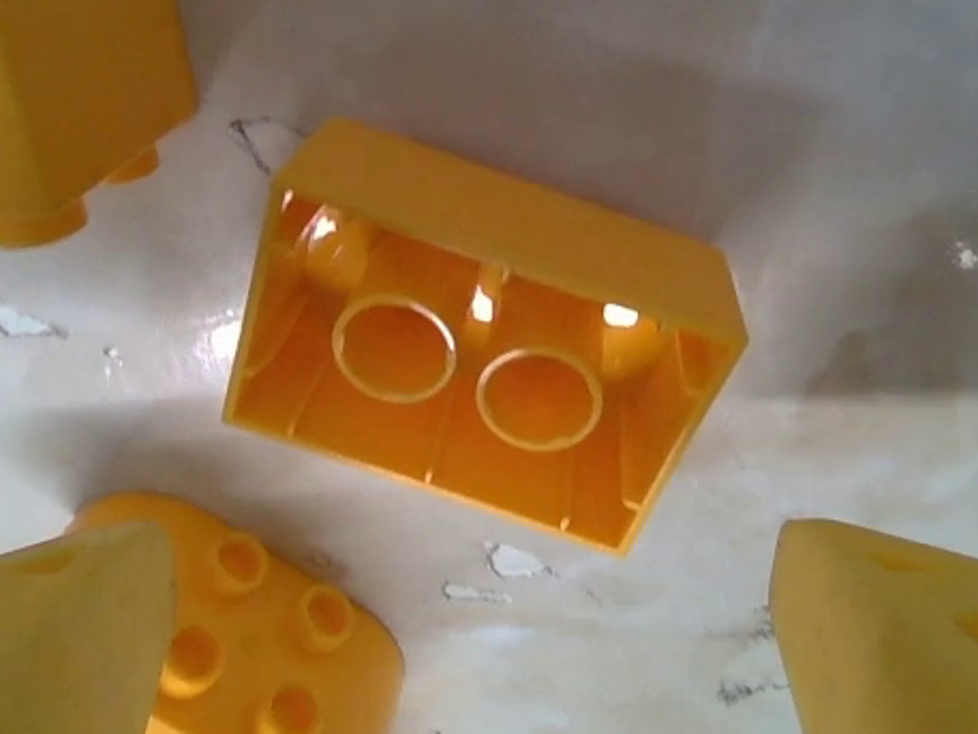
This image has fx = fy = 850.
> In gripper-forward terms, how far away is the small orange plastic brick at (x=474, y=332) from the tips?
1.2 centimetres ahead.
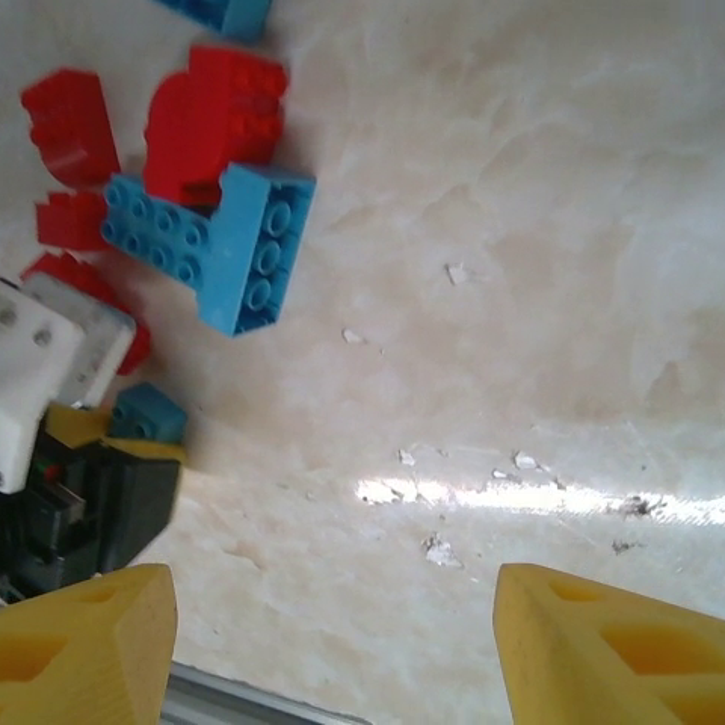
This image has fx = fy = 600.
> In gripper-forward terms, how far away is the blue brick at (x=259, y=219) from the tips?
14.7 centimetres ahead.
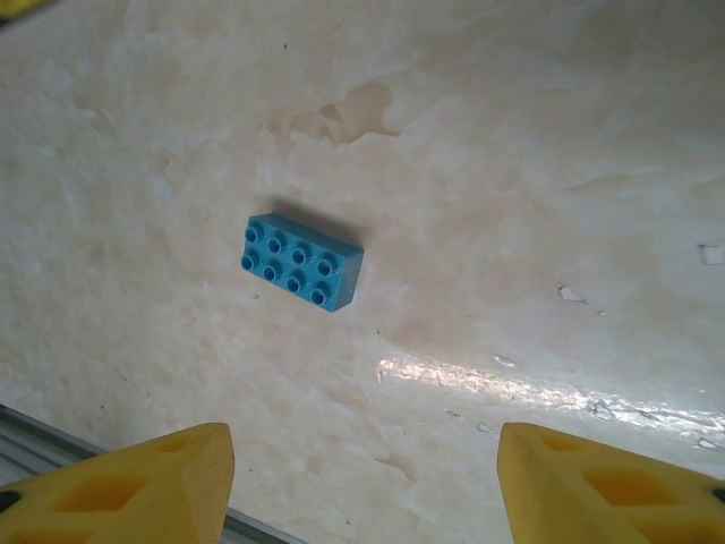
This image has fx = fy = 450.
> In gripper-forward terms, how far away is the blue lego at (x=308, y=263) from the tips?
14.1 centimetres ahead.
